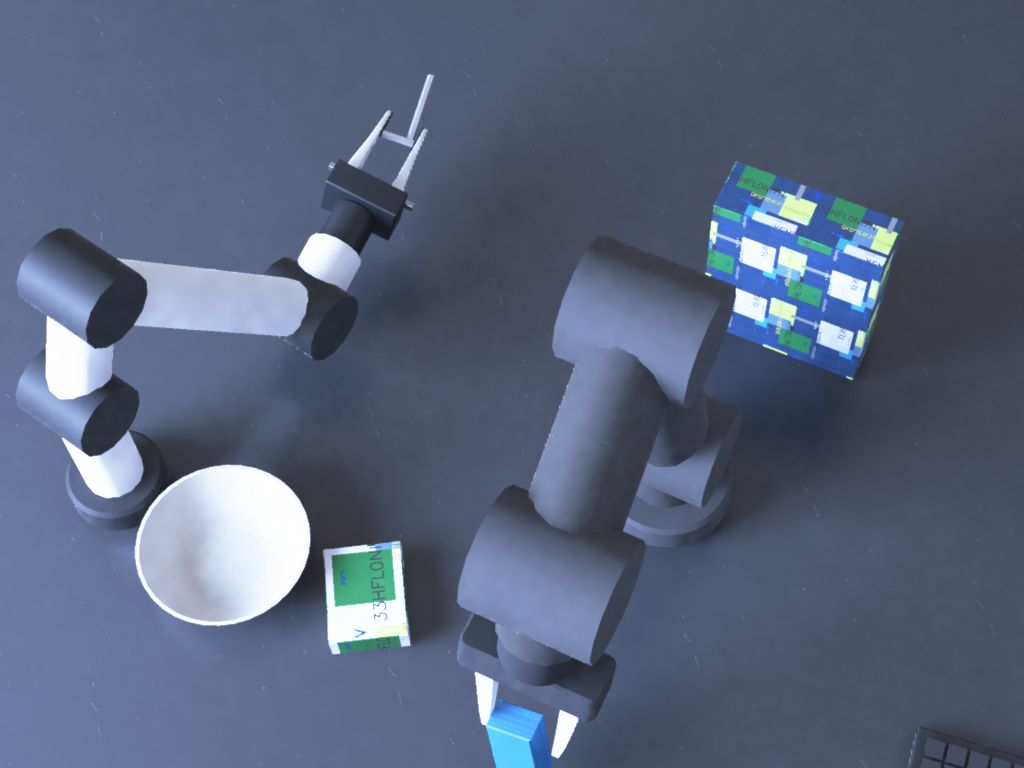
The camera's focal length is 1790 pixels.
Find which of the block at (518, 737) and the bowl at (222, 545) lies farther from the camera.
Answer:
bowl
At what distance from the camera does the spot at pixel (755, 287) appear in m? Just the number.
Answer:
1.69
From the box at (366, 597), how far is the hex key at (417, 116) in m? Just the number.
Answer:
0.51
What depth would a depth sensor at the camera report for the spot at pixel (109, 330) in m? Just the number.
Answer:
1.47
